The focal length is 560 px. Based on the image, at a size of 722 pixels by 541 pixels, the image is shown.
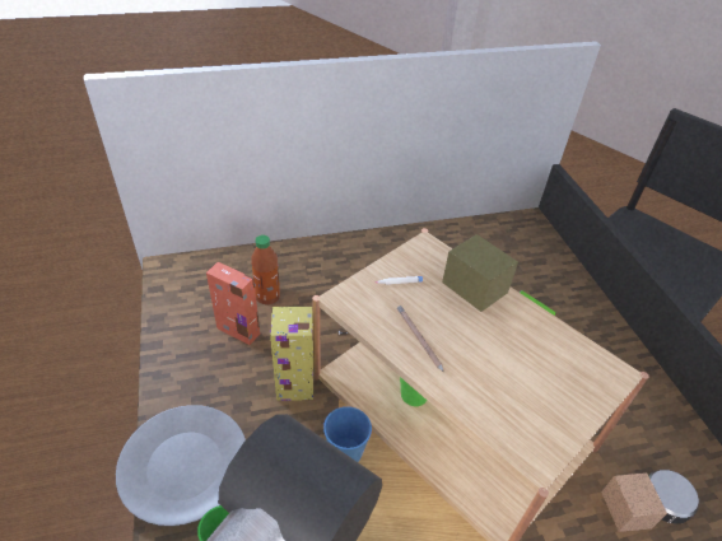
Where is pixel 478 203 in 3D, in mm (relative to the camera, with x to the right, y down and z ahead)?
(316, -182, 1522)

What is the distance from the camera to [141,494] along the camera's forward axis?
0.936 m

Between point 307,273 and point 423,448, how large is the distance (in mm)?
522

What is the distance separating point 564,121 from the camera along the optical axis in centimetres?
140.5

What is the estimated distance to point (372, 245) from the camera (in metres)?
1.441

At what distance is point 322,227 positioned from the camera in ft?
4.739

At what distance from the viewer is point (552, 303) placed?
132.2 cm

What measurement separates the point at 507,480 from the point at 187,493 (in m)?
0.553

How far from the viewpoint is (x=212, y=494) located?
943 mm

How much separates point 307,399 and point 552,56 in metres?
0.922

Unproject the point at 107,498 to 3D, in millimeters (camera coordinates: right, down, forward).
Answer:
(-766, 689, 1674)

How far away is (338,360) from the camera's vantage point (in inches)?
45.29

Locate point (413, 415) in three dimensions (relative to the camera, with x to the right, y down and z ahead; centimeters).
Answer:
(9.9, 27.6, 106.7)

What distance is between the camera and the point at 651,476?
984 millimetres

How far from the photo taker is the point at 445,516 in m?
0.947

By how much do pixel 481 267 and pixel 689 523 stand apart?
0.563 metres

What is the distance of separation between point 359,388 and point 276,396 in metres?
0.162

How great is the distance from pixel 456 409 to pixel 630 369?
30.0cm
